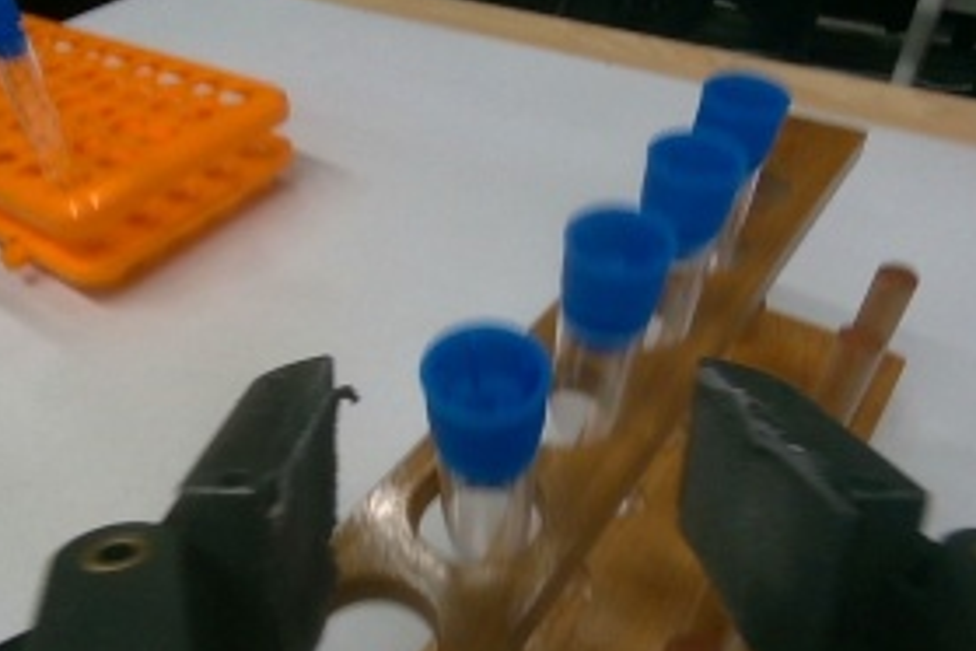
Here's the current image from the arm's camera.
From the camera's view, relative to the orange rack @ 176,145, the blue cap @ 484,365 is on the right.
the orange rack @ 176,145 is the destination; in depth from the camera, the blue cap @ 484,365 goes farther
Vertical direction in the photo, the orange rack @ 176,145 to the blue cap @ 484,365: down.
